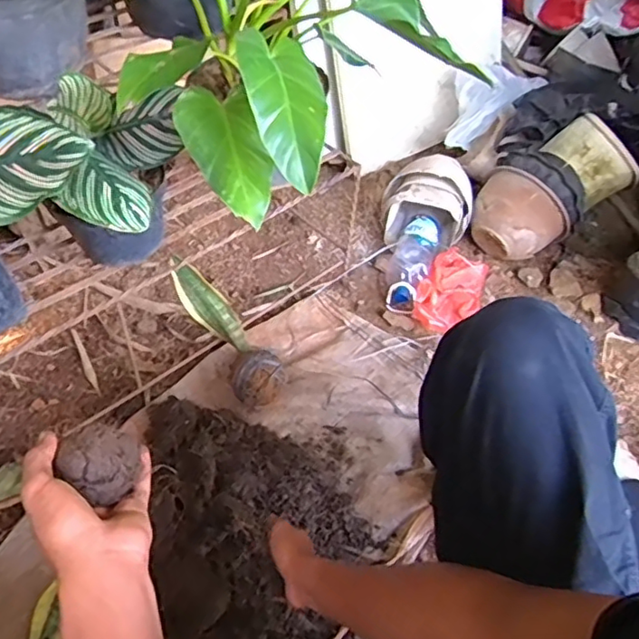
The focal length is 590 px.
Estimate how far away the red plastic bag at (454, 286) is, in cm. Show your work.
Edge pixels: (467, 258), (431, 333)
Physical size ≈ 16.9 cm
Size in pixels = √((467 - 431)² + (333 - 258)²) = 83 px
Distance from the camera = focal length · physical size / size in pixels = 590 · 16.9 / 83 = 120.1 cm
